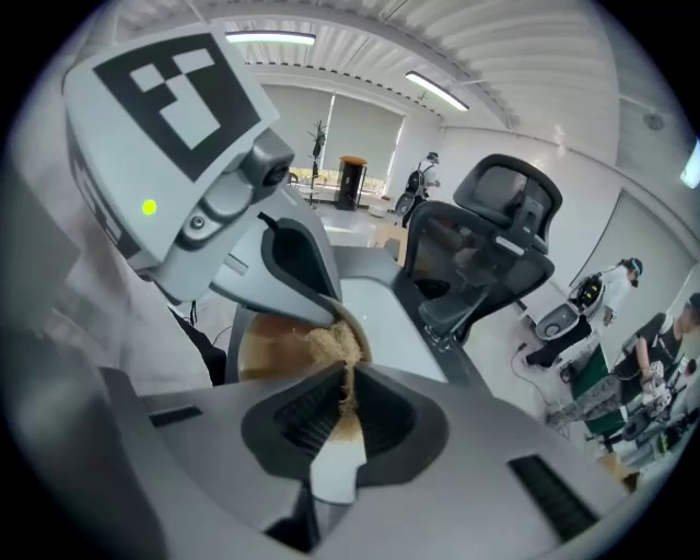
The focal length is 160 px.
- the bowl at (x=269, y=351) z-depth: 5.1 inches
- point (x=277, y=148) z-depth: 3.1 inches
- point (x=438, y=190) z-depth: 138.2 inches
